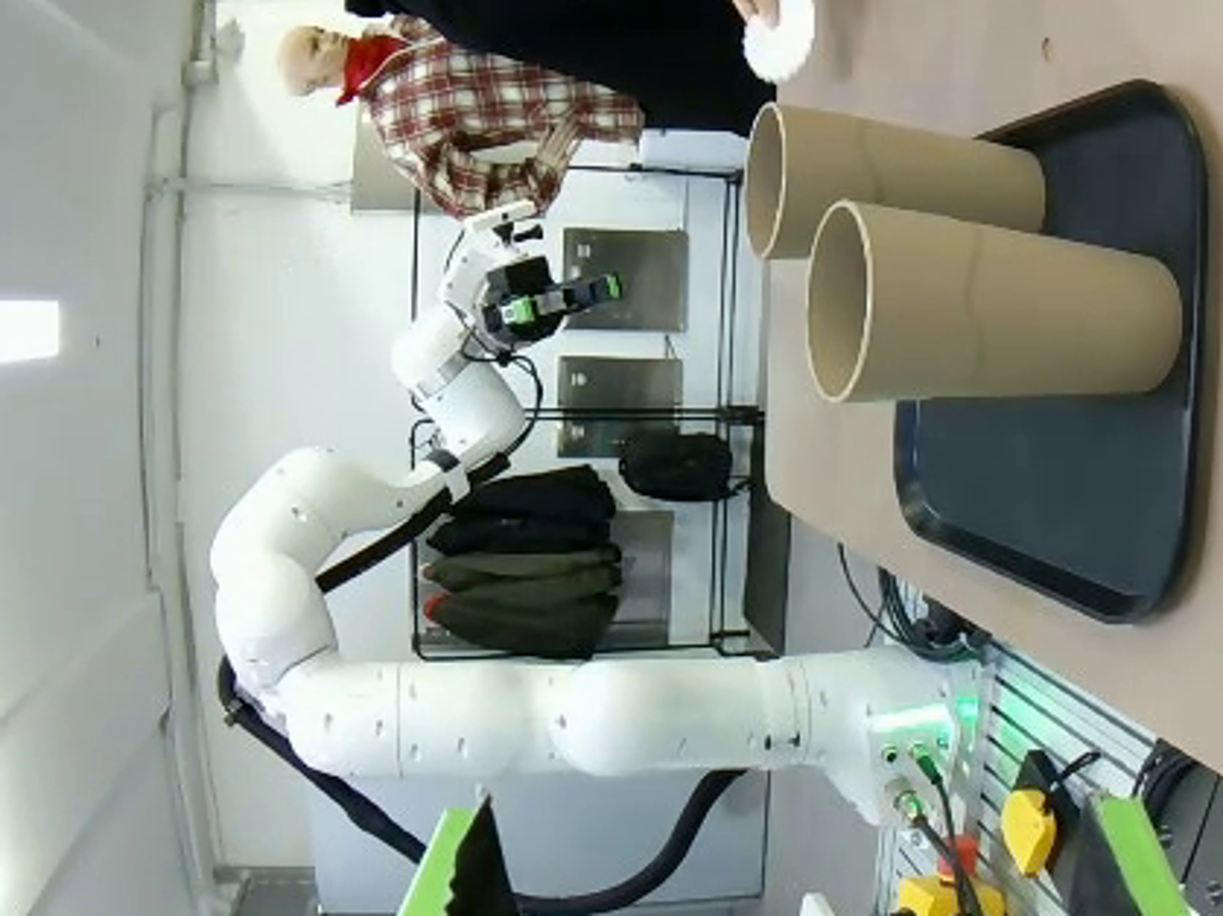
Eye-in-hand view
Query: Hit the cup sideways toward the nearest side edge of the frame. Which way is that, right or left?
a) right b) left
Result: a) right
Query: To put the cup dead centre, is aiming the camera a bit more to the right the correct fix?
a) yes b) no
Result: a) yes
